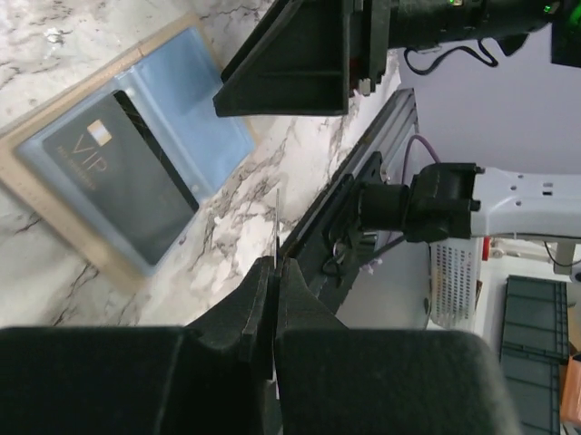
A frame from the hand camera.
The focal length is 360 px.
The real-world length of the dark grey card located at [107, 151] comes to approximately 8.5 cm.
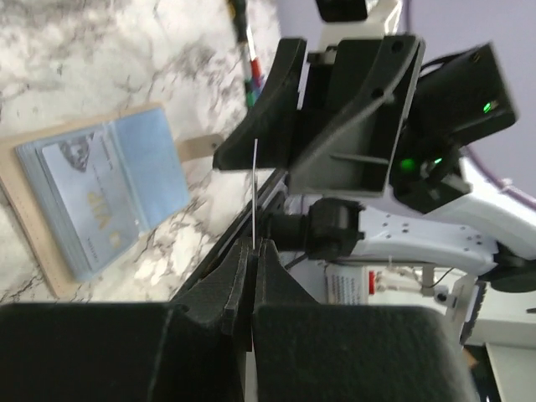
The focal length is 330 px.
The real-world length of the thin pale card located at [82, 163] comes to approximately 8.7 cm.
